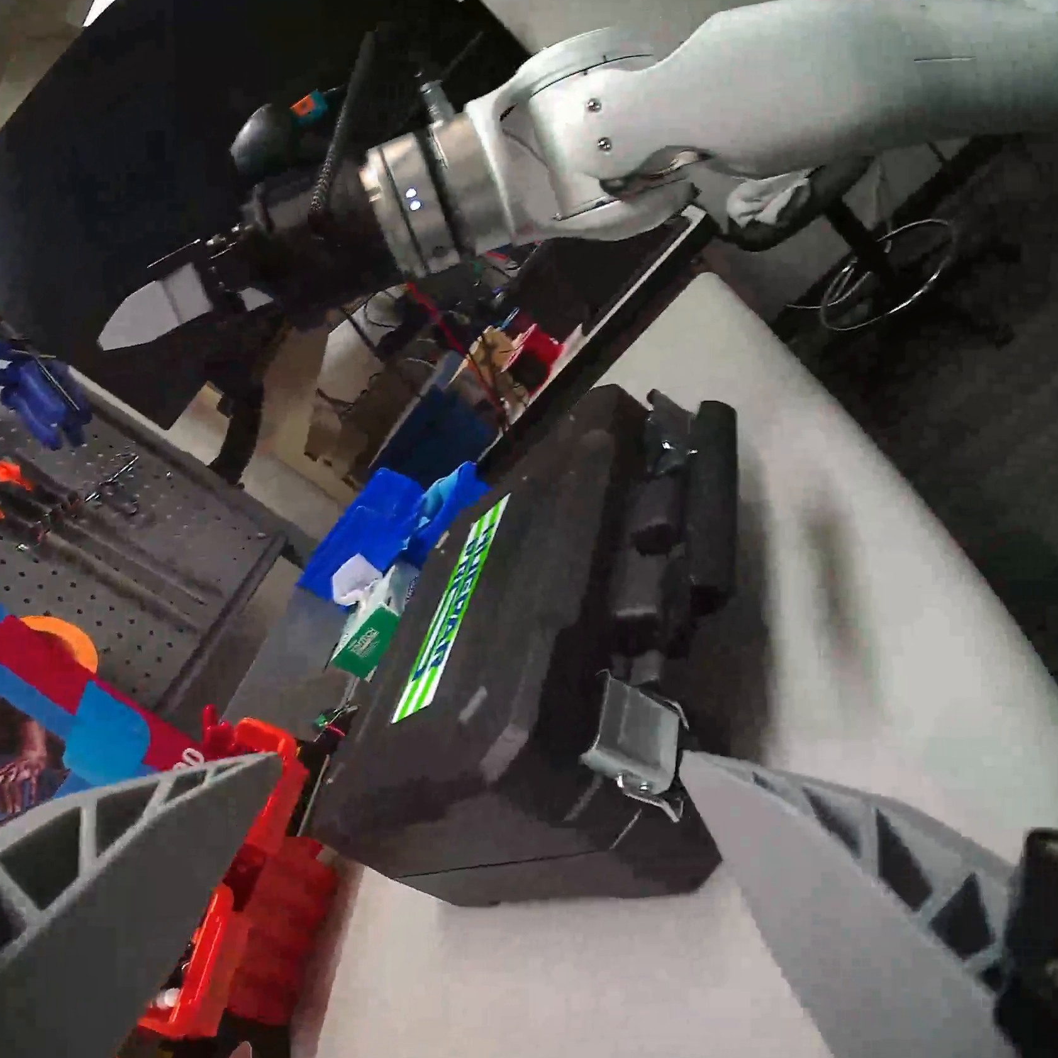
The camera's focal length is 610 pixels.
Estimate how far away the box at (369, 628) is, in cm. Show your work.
Real span ~ 15.9 cm
Opposite edges: (348, 671), (403, 561)
Span in the image = sqrt((403 - 348)**2 + (671 - 561)**2) = 123 px
Depth = focal length * real span / span in the image = 610 * 15.9 / 123 = 78.9 cm
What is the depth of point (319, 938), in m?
0.51
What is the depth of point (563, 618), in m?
0.24
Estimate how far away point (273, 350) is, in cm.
102.9
